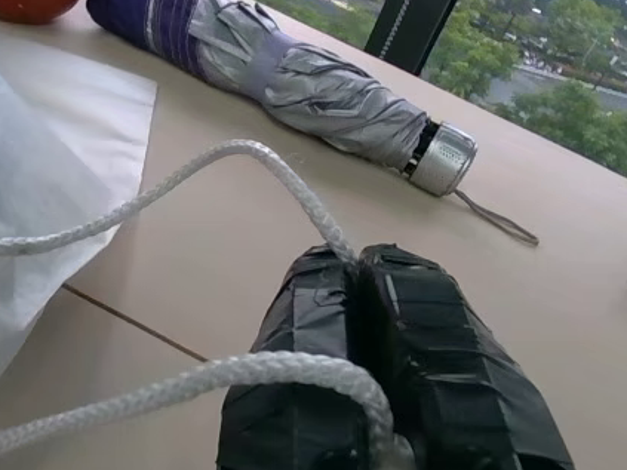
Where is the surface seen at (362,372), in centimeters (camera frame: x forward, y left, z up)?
(6.3, -0.5, -1.5)

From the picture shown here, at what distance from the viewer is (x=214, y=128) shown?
29.8 cm

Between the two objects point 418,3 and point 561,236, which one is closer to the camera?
point 561,236

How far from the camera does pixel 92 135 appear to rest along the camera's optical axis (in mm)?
247

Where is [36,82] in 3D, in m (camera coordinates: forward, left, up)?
(0.267, 0.130, 0.072)

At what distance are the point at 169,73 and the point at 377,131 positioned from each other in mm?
121

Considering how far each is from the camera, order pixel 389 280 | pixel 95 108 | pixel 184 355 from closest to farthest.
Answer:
1. pixel 389 280
2. pixel 184 355
3. pixel 95 108

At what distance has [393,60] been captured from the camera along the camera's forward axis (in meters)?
0.730

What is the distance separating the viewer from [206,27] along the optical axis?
0.993 feet

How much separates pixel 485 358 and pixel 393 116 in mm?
252

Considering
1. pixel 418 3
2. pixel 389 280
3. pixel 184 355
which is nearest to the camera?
pixel 389 280

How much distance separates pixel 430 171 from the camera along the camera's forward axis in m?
0.302

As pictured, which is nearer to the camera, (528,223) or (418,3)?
(528,223)

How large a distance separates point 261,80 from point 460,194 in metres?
0.130

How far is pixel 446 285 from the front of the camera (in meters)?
0.075

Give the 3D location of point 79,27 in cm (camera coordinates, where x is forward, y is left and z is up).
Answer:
(32.6, 13.5, 12.0)

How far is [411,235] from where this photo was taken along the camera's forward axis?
0.288 metres

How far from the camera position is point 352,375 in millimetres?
62

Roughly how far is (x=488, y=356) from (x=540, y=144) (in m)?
0.473

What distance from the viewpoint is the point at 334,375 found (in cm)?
6.1

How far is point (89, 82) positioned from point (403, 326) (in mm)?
264

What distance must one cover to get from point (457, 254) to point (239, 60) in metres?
0.148

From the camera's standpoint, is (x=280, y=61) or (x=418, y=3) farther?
(x=418, y=3)
